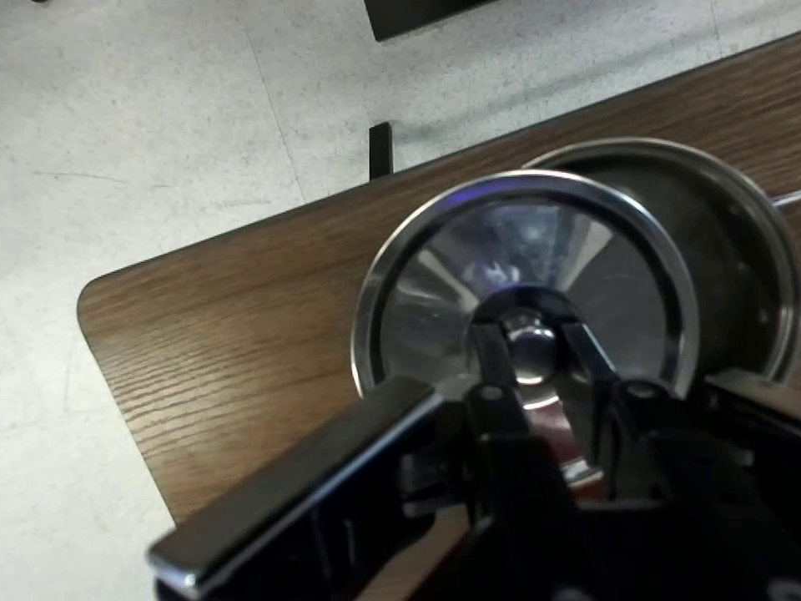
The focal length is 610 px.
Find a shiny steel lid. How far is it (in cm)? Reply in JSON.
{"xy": [525, 228], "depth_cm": 17.8}
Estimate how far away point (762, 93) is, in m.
0.180
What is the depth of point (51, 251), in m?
1.010
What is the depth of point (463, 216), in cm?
17.9
